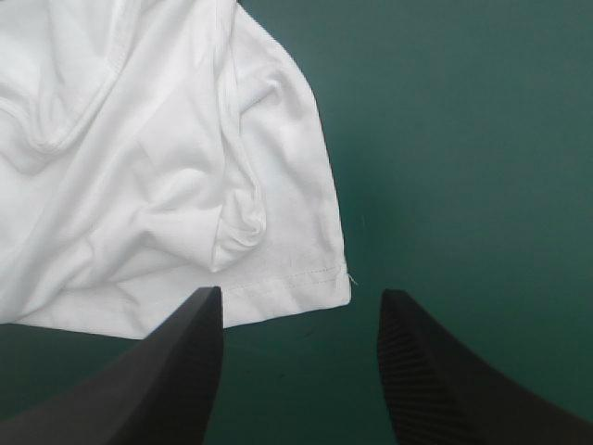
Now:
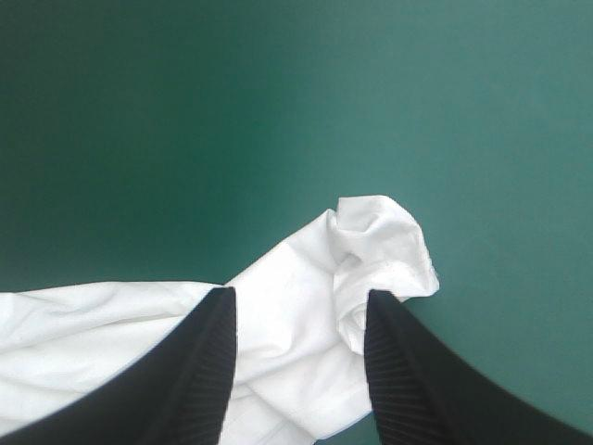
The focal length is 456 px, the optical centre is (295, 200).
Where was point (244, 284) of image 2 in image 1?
out of view
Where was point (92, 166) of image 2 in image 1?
out of view
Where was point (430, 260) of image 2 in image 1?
out of view
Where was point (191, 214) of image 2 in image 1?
out of view
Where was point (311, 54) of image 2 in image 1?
out of view
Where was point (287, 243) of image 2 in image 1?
out of view
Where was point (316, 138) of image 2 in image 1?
out of view
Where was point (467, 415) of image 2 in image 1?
on the gripper
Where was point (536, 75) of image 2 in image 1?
out of view
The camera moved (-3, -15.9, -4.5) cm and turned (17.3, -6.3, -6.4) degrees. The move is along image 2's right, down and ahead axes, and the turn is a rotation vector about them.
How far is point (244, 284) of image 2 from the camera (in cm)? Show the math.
Same point in image 1: out of view, so can't triangulate
Estimated depth ≈ 33.9 cm
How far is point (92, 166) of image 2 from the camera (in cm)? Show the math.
Same point in image 1: out of view, so can't triangulate
Estimated depth ≈ 39.6 cm
